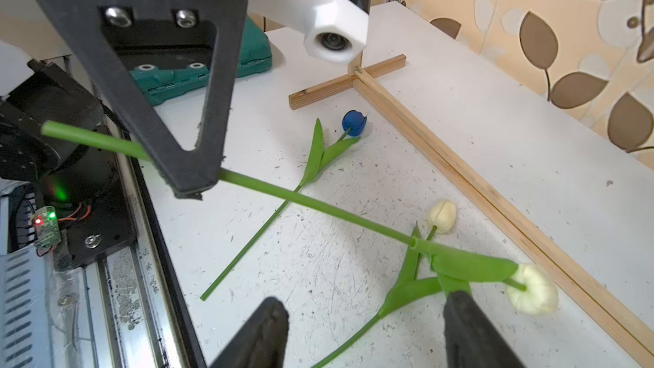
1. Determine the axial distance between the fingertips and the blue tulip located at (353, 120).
39 centimetres along the approach axis.
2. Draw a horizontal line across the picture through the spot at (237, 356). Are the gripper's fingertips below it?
No.
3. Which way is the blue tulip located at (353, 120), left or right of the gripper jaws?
The blue tulip located at (353, 120)? left.
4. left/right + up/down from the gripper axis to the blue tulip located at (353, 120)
It's 2 centimetres left and 9 centimetres down in the gripper's frame.
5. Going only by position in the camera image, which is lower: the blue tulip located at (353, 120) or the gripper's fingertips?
In the camera image, the gripper's fingertips appear lower than the blue tulip located at (353, 120).
